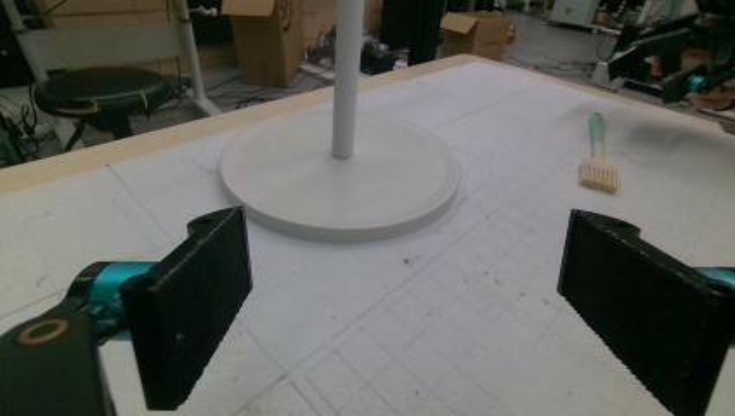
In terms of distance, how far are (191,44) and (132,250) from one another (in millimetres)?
1808

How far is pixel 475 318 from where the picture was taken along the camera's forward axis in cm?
21.5

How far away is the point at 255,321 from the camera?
202 millimetres

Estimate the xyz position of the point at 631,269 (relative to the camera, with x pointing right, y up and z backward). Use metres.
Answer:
(0.054, -0.013, -0.077)

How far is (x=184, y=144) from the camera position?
0.352 meters

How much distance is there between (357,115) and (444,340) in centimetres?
27.3

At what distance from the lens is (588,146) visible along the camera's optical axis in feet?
1.371

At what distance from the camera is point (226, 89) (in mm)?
2196

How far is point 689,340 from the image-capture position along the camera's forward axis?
0.063m

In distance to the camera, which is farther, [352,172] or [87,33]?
[87,33]

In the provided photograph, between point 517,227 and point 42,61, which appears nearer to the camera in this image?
point 517,227

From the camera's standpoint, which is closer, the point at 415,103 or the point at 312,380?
the point at 312,380

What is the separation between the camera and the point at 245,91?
2.201 m

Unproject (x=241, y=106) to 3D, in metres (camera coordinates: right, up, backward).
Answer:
(-0.675, 0.545, -2.010)

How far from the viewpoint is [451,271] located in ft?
0.801

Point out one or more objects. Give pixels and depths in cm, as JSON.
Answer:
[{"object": "brush", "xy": [597, 156], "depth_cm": 39.3}]

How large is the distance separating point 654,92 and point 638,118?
2799mm

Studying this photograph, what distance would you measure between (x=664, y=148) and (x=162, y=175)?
1.728ft
